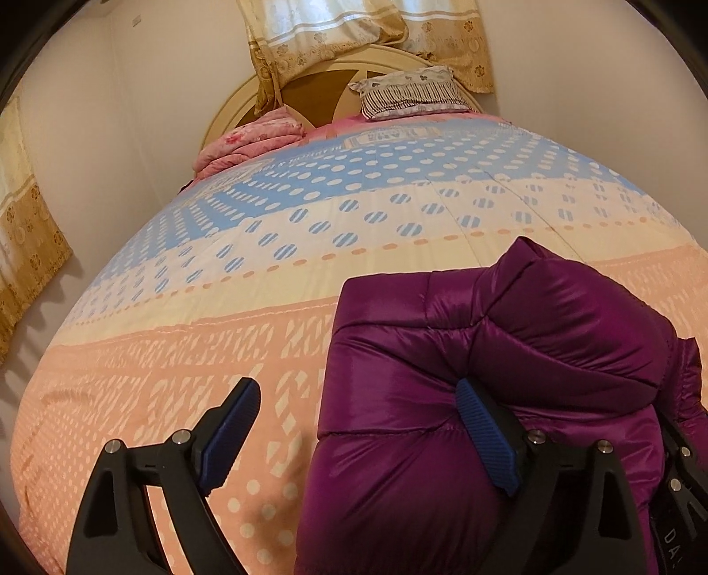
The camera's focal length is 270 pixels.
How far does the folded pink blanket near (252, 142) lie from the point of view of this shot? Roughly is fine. 104 cm
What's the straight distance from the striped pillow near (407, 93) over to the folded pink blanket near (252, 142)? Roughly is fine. 81 cm
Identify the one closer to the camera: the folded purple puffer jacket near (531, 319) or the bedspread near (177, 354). the folded purple puffer jacket
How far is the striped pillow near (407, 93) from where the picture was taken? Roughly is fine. 106 cm
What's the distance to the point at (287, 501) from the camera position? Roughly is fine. 12 cm
